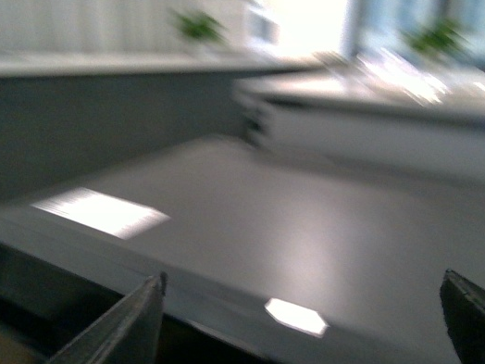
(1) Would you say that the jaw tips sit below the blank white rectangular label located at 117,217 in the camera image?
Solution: Yes.
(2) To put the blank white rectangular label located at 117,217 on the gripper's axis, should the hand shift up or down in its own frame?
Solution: It's down in the gripper's frame.
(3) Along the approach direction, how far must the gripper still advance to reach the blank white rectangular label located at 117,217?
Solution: About 302 mm.
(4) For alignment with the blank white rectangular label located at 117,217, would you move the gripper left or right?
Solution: My answer: left.
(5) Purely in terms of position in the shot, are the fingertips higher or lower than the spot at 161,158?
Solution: In the shot, the fingertips appear lower than the spot at 161,158.
